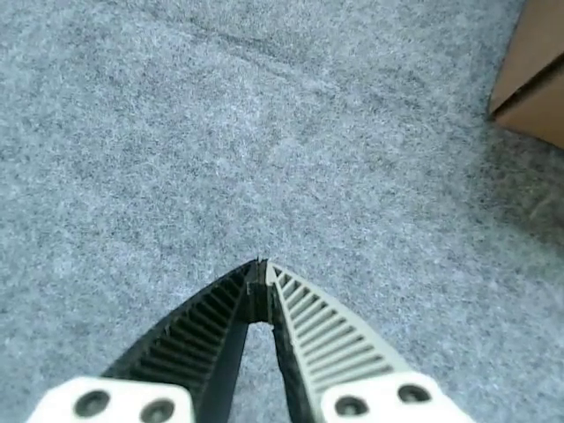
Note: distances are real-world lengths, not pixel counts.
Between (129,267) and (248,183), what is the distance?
0.054 meters

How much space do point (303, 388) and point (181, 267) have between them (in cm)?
8.2

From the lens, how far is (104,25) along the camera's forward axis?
0.162 metres

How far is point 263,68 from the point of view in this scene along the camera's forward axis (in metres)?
0.161

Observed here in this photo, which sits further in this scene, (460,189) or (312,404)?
(460,189)

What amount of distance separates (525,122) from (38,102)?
0.184m

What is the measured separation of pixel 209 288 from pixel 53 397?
47mm

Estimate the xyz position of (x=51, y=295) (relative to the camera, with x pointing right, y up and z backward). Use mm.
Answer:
(-83, -33, -149)

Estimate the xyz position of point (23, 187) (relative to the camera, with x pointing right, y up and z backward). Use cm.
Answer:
(-9.7, 0.7, -15.4)

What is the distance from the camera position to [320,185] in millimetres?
154

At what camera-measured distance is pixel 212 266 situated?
0.150 m

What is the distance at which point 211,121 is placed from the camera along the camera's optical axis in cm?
15.8

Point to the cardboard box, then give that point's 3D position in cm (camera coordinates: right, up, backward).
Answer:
(536, 84), at (8.3, 3.9, -12.6)

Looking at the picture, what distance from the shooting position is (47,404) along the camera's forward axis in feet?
0.221

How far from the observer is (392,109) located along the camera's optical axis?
15.9 cm

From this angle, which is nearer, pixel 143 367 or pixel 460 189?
pixel 143 367

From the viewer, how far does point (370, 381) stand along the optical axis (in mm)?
75
